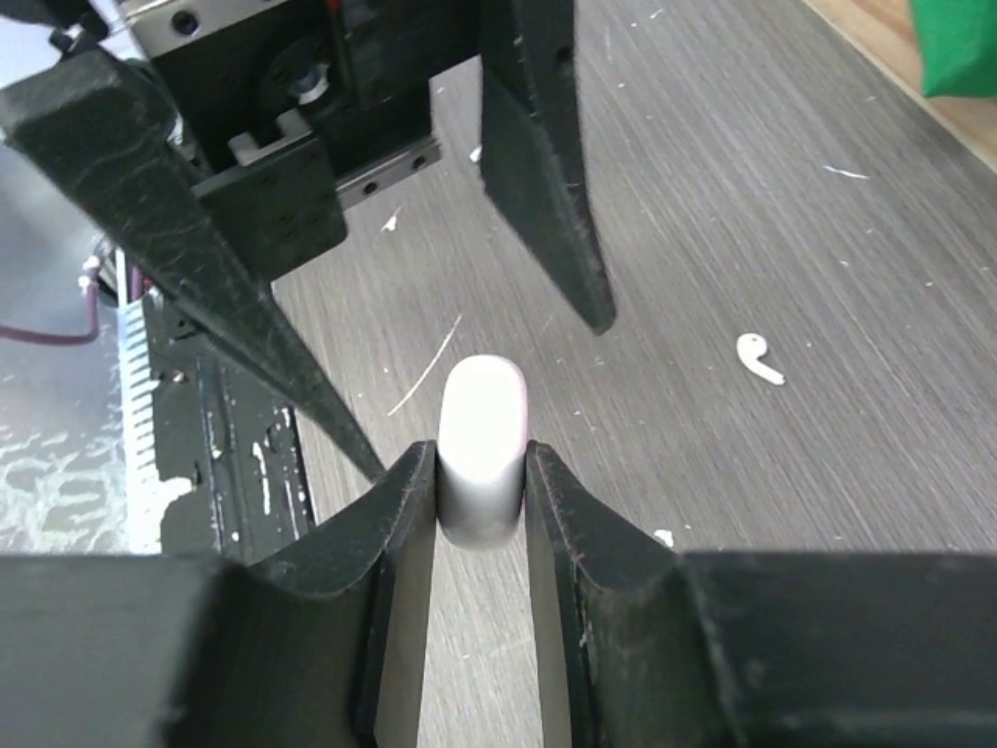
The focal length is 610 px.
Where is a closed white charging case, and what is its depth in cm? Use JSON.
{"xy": [480, 409], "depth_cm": 13.7}
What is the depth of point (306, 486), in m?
0.384
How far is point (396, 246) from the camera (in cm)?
42.9
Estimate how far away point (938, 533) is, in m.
0.286
